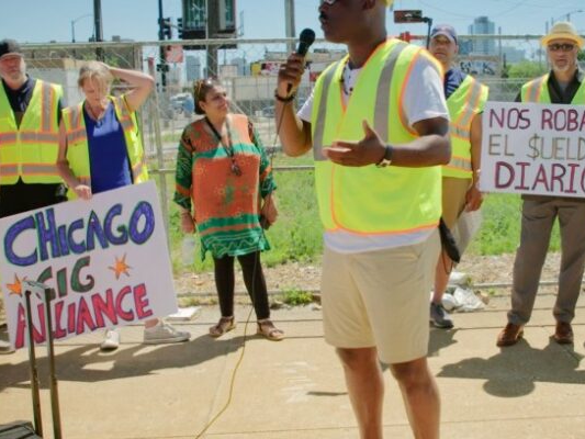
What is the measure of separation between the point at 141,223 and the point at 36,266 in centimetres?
64

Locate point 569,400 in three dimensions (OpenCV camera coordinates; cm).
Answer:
(152, 100, 428)

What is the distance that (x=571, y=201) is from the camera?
204 inches

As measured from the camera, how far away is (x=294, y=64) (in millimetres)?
3155

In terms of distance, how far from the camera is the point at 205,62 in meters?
6.33

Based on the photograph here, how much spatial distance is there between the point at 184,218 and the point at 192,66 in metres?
1.43

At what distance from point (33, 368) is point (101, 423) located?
1.19 metres

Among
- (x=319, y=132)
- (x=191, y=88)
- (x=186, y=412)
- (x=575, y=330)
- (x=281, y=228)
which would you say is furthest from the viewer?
(x=281, y=228)

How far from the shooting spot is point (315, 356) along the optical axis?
5.26 metres

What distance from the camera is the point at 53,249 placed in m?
4.83

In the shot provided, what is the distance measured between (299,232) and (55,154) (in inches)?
151

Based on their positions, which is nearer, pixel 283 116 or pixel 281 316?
pixel 283 116

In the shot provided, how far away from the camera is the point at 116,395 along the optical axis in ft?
15.6

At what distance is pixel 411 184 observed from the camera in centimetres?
292

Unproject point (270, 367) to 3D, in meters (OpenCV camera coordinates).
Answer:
(-0.14, 0.94, 5.09)

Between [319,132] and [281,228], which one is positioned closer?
[319,132]

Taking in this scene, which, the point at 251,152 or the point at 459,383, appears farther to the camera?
the point at 251,152

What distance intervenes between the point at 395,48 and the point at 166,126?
5.34m

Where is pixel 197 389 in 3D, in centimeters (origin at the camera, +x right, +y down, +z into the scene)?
(-56, 100, 477)

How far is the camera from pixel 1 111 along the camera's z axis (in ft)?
19.4

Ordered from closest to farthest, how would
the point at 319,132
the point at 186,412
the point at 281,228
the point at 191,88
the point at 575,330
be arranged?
the point at 319,132, the point at 186,412, the point at 575,330, the point at 191,88, the point at 281,228

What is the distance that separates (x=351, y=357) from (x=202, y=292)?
3850 millimetres

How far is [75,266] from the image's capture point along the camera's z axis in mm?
4785
